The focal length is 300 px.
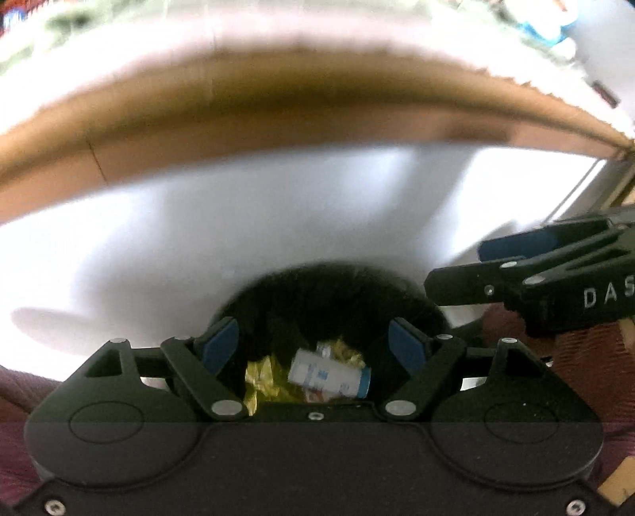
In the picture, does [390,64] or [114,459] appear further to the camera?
[390,64]

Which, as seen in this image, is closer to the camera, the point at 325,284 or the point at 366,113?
the point at 366,113

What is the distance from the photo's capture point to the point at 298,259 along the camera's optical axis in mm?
306

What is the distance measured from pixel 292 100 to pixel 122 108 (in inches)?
3.14

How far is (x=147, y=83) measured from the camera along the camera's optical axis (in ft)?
0.30

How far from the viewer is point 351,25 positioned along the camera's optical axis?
0.411 feet

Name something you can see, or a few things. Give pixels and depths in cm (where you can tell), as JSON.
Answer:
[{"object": "black-lined bin", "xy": [337, 294], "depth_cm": 34.7}, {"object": "white bottle", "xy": [330, 375]}, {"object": "brown cardboard wall", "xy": [278, 119], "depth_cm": 14.3}]

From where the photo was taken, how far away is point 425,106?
159mm

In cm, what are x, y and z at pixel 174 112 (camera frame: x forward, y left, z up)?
(11.0, 6.2, 6.1)

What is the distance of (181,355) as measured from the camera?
83mm

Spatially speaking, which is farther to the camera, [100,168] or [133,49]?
[100,168]

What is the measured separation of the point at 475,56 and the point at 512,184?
0.801 feet

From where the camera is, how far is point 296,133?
6.16 inches

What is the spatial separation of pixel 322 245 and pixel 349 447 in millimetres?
256

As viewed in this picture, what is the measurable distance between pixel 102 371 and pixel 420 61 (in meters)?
0.19

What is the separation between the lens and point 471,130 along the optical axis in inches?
7.46

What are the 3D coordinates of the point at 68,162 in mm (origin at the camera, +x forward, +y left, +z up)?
(110, 130, 46)

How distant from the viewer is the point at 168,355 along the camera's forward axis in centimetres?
8.1
